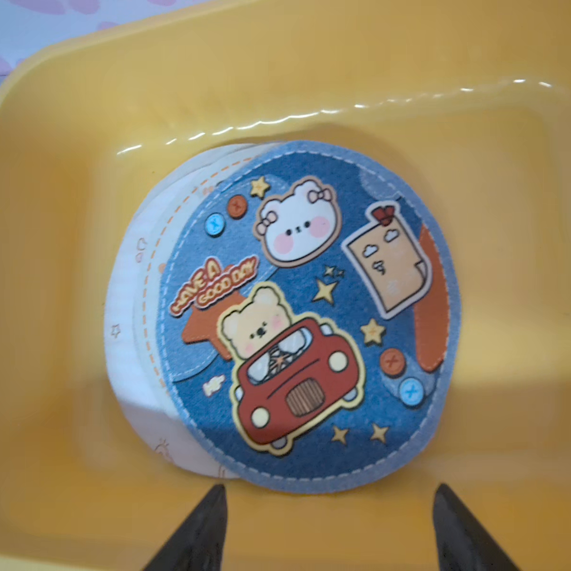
end effector lateral offset to the coaster near (302,318) - 0.018 metres left.
jaw tips to the coaster near (302,318) forward along the gripper's pointing direction - 0.090 metres.
